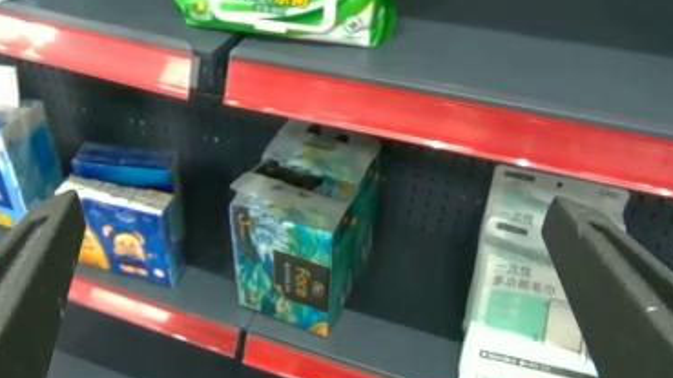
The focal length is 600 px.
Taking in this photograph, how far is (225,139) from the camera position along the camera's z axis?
90.0cm

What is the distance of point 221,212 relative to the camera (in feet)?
2.998

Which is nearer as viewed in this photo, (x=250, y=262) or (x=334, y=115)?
(x=334, y=115)

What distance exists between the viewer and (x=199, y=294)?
0.792 metres

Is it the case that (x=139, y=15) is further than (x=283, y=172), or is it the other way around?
(x=283, y=172)

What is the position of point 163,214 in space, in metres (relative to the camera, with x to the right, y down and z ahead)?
(-0.214, 0.031, 0.728)

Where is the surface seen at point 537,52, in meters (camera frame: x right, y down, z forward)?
(0.173, -0.118, 0.558)

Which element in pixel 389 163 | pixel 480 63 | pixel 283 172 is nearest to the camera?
pixel 480 63

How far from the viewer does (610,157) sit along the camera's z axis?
0.471m

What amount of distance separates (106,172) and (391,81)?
0.444 metres

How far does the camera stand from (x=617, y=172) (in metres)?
0.472

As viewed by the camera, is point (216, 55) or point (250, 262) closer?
point (216, 55)

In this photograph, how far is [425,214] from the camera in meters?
0.876

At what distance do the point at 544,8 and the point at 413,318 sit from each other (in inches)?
15.71

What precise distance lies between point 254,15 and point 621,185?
0.325 metres

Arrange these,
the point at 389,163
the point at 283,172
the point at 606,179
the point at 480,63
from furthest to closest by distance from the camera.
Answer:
the point at 389,163 > the point at 283,172 > the point at 480,63 > the point at 606,179

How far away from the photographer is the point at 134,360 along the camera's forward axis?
1078 mm

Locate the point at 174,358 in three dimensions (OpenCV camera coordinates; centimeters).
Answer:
(-30.6, 32.0, 109.4)

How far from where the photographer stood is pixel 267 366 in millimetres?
747

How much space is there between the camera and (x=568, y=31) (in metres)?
0.594

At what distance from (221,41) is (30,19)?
190 millimetres

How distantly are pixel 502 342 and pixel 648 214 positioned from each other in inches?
10.51

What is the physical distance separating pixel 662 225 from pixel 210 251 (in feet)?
1.959
